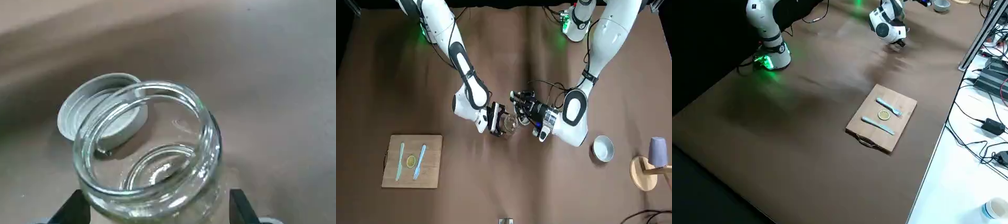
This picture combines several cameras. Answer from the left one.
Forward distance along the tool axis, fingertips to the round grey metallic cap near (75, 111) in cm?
9.6 centimetres
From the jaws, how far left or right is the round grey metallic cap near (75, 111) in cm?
9.1 centimetres left
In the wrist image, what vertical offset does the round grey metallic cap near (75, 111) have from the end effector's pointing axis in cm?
3.8 centimetres up
